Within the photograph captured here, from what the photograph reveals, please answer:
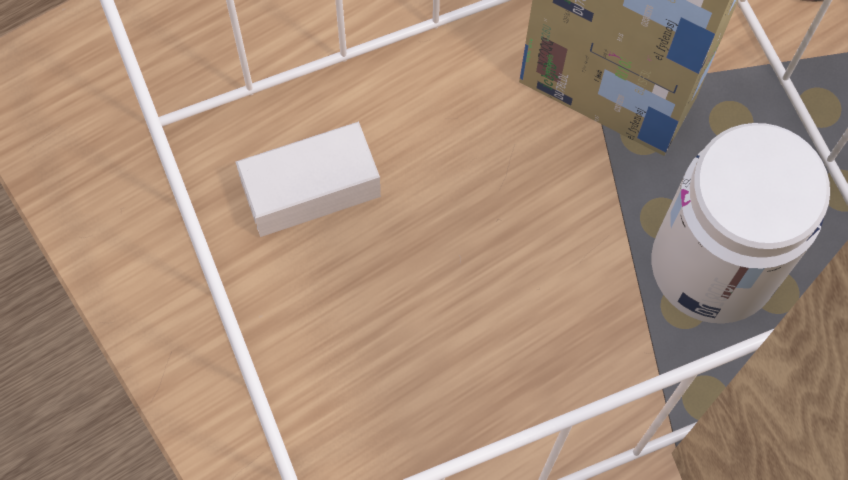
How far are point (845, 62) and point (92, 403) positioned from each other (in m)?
0.96

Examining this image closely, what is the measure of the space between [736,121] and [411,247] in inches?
7.16

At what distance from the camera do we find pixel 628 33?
0.67 m

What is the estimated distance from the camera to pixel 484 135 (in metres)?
0.76

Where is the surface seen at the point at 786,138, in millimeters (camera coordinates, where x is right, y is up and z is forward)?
(158, 44, 640)

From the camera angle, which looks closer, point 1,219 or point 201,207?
point 201,207

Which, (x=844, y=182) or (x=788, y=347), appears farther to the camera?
(x=844, y=182)

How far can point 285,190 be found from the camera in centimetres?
71.6

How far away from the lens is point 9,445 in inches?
58.94

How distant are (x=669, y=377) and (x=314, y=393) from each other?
22.1 centimetres

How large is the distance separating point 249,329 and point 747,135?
258 mm

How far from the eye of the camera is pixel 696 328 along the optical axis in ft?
2.38

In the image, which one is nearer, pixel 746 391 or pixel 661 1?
pixel 746 391

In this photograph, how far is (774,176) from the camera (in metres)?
0.63

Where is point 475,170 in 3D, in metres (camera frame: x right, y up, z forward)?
(0.026, 0.036, 0.754)

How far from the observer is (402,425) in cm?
70.9

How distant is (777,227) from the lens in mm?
626
